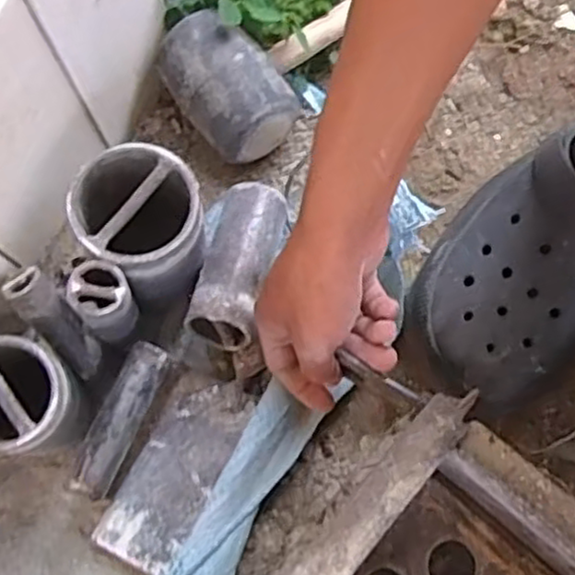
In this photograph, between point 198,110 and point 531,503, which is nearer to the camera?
point 531,503

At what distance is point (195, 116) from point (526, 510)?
12.72 inches

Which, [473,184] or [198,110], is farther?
[473,184]

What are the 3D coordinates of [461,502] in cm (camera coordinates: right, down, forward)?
(11.0, 13.6, 44.7)

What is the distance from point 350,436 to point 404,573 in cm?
9.5

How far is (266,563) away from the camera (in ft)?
1.514

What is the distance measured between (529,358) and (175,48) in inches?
12.19

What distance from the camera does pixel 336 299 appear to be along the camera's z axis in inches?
15.06

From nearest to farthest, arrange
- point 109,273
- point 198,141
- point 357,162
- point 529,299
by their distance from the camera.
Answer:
point 357,162 → point 109,273 → point 529,299 → point 198,141

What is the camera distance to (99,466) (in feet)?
1.351

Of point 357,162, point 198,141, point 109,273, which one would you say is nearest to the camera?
point 357,162

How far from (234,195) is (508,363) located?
20.9 cm

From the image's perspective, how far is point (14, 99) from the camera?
1.191 feet

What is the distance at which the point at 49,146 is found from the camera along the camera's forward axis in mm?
414

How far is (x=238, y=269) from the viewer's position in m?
0.452

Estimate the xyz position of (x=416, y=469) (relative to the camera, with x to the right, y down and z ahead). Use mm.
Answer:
(67, 95, 368)

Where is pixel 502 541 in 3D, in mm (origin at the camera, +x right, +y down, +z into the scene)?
(135, 159, 443)

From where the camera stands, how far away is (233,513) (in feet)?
1.435

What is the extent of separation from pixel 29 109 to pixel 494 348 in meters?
0.306

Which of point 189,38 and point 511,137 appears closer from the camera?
point 189,38

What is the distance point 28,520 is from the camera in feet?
1.504

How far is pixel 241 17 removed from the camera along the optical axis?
0.475 metres

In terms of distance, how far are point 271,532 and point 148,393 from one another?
0.427 ft
